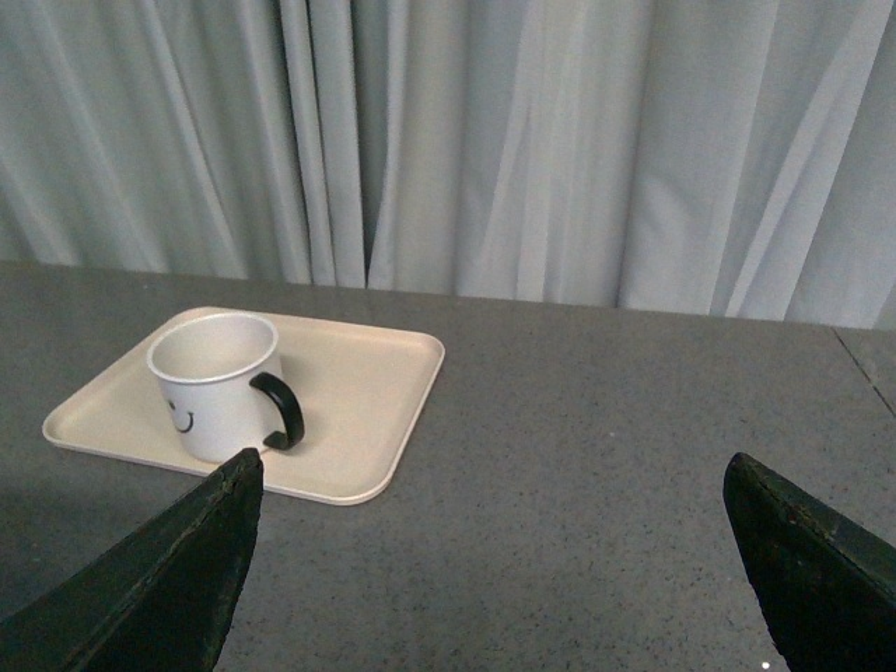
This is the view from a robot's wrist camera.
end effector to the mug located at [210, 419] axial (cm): 24.7
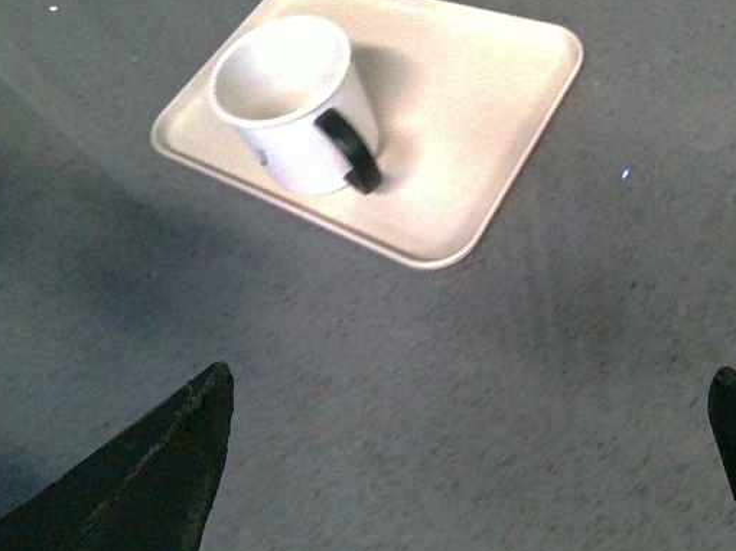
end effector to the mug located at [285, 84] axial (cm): 32.9
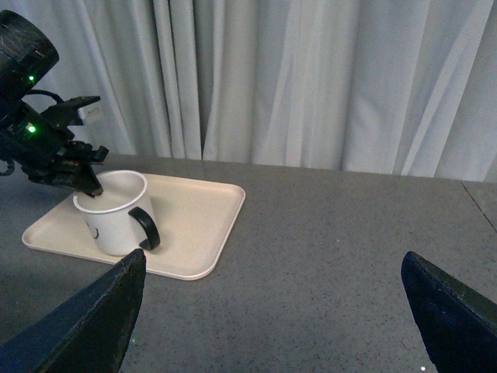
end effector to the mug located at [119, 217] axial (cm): 24.5
